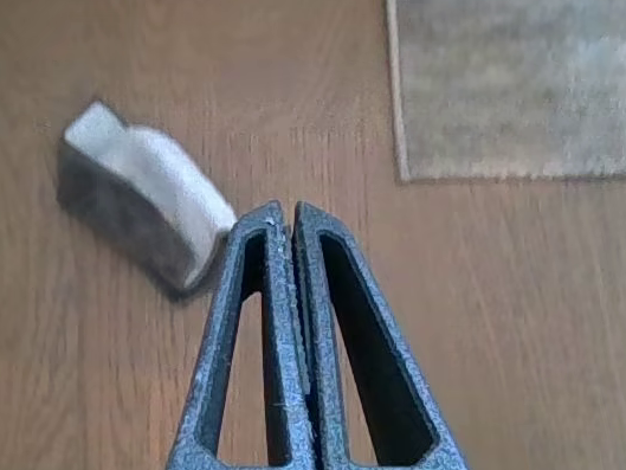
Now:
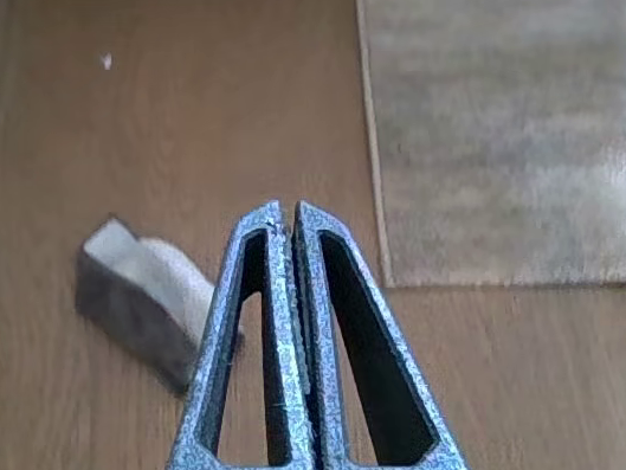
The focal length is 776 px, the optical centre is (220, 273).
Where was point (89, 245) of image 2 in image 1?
[71, 133]
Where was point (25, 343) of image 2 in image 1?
[5, 243]
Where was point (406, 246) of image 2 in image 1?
[424, 133]
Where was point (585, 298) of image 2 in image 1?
[619, 192]
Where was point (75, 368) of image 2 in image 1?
[60, 270]
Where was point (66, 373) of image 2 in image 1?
[51, 275]
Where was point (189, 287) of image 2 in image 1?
[183, 184]
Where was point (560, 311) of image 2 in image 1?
[591, 206]
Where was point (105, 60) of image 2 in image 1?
out of view
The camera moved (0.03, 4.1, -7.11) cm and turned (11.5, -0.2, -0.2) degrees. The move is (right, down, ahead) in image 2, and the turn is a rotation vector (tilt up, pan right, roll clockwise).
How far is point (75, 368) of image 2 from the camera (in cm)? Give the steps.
Match in image 1: (60, 270)
Lens distortion: small
Without the rotation = (60, 270) rotated by (-11.5, 0.2, 0.2) degrees = (59, 427)
Parallax in y = 427 - 368 = 59 px
Pixels from centre = 427 - 273 = 154 px
Depth = (focal length * move down - pixels from centre * move ahead) / parallax = (776 * 4.1 - 154 * (-7.11)) / 59 = (3181.6 - (-1094.94)) / 59 = 4276.54 / 59 = 72.5 cm
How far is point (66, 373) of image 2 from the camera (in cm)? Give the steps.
Match in image 1: (51, 275)
Lens distortion: small
Without the rotation = (51, 275) rotated by (-11.5, 0.2, 0.2) degrees = (50, 432)
Parallax in y = 432 - 373 = 59 px
Pixels from centre = 432 - 273 = 159 px
Depth = (focal length * move down - pixels from centre * move ahead) / parallax = (776 * 4.1 - 159 * (-7.11)) / 59 = (3181.6 - (-1130.49)) / 59 = 4312.09 / 59 = 73.1 cm
